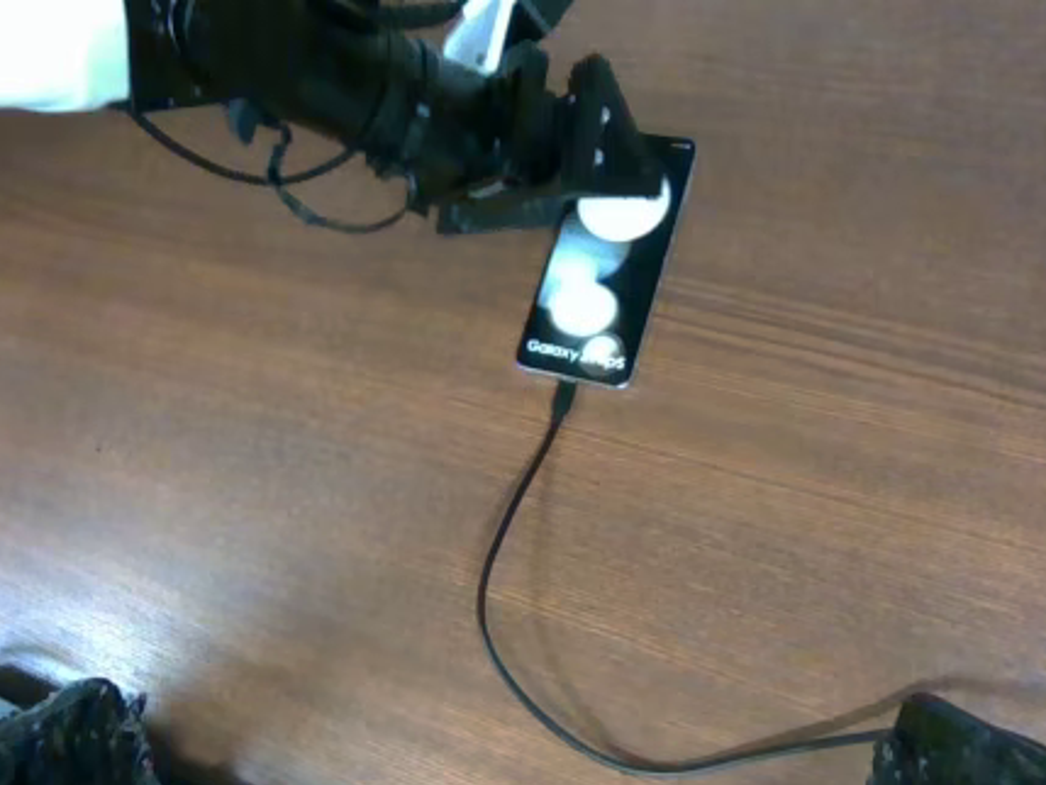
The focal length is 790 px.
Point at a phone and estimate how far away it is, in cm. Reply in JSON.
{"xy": [588, 318], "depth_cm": 47.2}
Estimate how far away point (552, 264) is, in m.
0.488
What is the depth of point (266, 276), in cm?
54.9
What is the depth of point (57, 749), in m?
0.079
